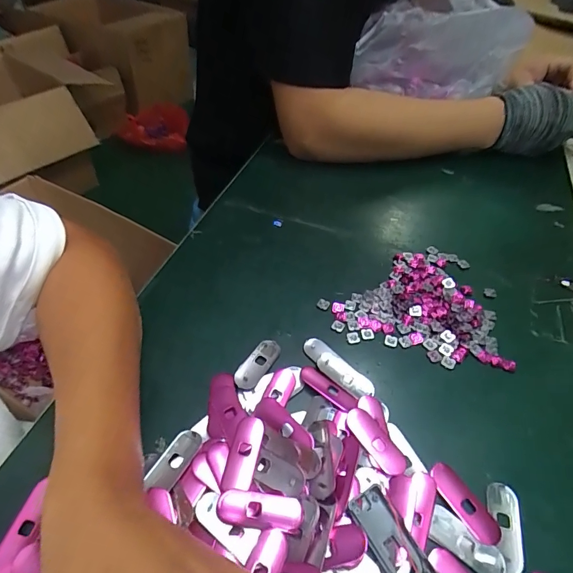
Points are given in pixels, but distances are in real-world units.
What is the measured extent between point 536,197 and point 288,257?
0.332m

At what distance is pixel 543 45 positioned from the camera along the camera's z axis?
746mm

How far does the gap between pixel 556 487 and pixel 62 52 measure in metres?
2.072

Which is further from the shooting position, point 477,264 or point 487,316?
point 477,264

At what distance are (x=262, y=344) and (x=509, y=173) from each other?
42.4 cm

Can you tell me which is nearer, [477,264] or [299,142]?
[477,264]

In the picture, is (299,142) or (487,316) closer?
(487,316)

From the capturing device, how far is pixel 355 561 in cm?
21.8

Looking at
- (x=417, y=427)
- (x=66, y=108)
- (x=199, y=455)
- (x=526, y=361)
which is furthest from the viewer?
(x=66, y=108)

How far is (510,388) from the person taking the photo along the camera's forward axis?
0.303m

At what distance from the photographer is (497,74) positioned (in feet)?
1.995

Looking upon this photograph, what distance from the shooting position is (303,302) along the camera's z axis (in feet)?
1.155

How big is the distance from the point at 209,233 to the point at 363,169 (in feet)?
0.722

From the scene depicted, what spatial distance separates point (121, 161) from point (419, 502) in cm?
169.8

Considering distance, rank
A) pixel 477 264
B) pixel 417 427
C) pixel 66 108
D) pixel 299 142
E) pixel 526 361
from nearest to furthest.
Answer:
pixel 417 427
pixel 526 361
pixel 477 264
pixel 299 142
pixel 66 108

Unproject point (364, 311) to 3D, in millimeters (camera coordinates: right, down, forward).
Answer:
(69, 22, 346)

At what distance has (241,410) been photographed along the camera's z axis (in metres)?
0.274

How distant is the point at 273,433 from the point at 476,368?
0.175 meters

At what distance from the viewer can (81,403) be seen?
8.95 inches

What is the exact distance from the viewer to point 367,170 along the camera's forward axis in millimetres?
493

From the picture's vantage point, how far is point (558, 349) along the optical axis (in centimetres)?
32.9

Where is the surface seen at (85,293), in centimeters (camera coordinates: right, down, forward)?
(-14.7, 0.5, 28.4)

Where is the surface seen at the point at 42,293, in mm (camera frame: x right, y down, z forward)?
(-176, 5, 281)
